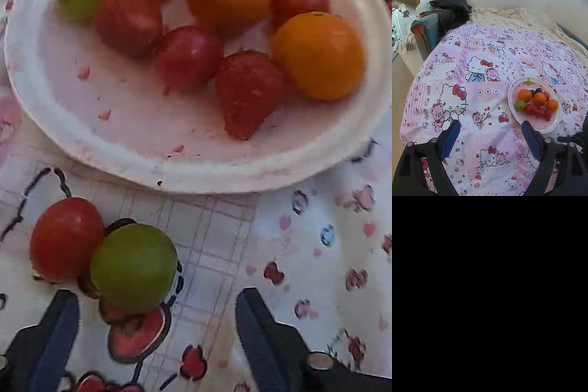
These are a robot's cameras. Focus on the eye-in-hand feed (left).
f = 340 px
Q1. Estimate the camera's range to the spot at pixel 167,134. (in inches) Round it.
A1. 6 in

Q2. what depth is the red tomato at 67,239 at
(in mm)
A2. 121 mm

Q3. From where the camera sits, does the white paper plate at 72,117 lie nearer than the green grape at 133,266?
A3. No

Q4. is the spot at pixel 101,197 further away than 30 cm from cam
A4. No

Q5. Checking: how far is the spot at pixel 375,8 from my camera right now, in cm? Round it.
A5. 15 cm

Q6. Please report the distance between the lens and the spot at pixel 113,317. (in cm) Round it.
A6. 13 cm

